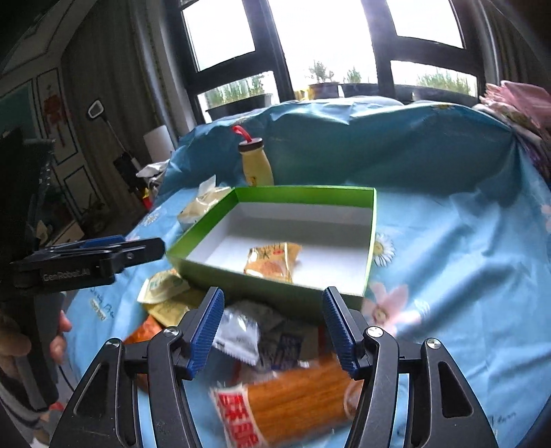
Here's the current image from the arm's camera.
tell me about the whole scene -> a table covered with a blue flowery cloth holds a green and white open box with a packet in it, and more shiny packets are scattered in front. two black gripper fingers reach in from the bottom, and a black device with a hand near it is on the left. behind the table there are big windows with potted plants and a grey curtain.
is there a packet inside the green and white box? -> yes, there's a small packet lying inside it.
Checking: how far is the surface at (150, 333) from my camera right now? Roughly is fine. Tell me briefly. -> The depth of the surface at (150, 333) is 20 cm.
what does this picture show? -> a gripper held over a table with a blue floral cloth, an open box and a bunch of snack-like packets, in a room with large windows.
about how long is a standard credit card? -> about 8.6 cm
